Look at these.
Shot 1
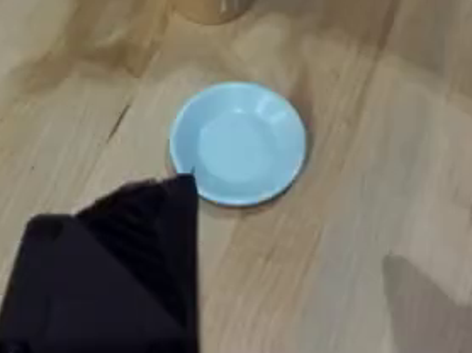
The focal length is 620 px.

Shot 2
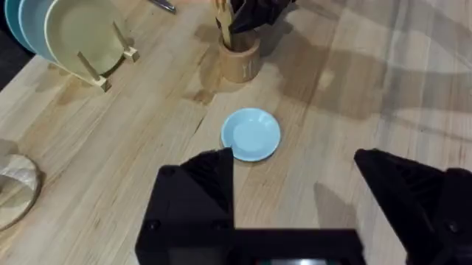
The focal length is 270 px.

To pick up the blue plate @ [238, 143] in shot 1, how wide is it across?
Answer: 79 mm
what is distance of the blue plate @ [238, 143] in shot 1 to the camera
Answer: 365 mm
